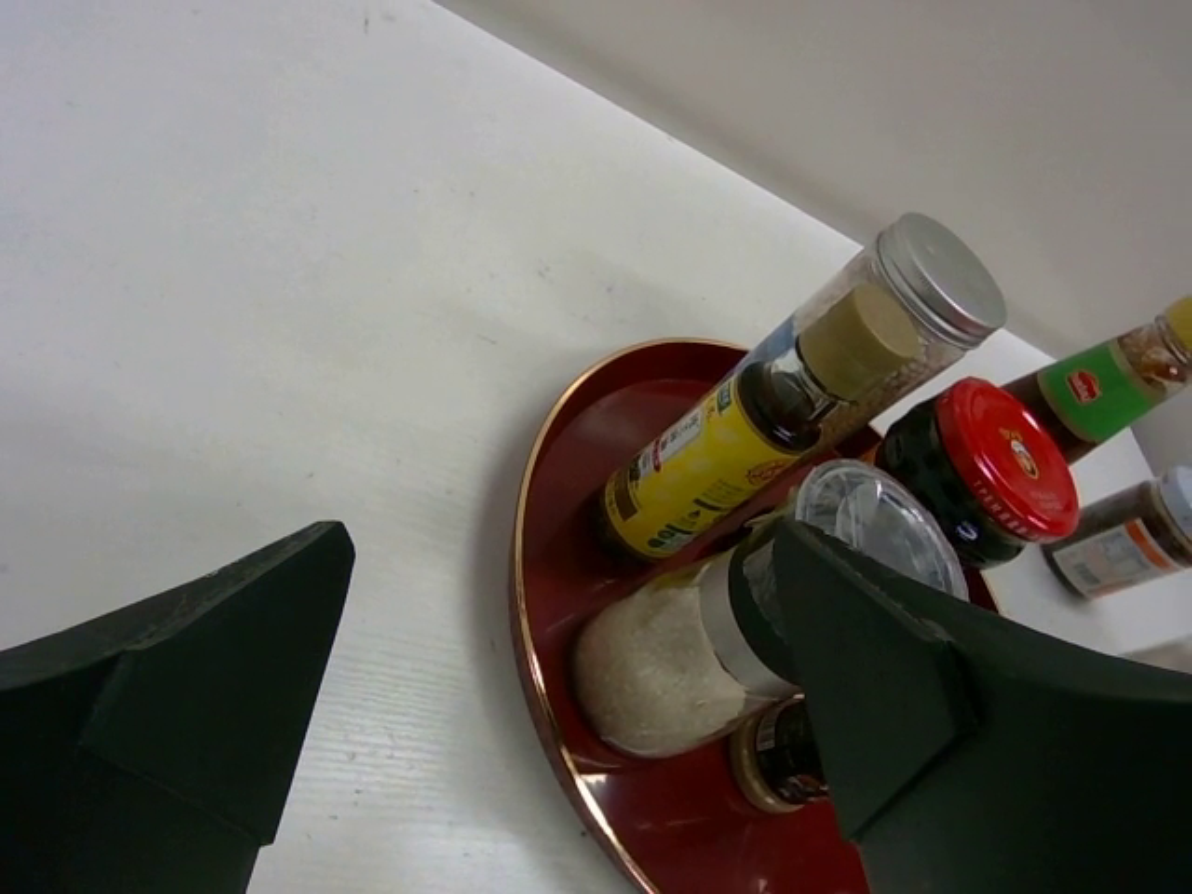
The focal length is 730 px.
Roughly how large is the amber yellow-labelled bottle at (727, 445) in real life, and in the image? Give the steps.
Real size ≈ 14.2 cm
Edge pixels: (604, 533), (909, 316)
Apparent size = sqrt((909 - 604)^2 + (533 - 316)^2) = 374 px
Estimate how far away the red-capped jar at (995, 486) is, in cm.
24.3
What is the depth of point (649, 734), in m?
0.254
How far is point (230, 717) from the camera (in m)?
0.102
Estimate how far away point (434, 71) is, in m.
0.436
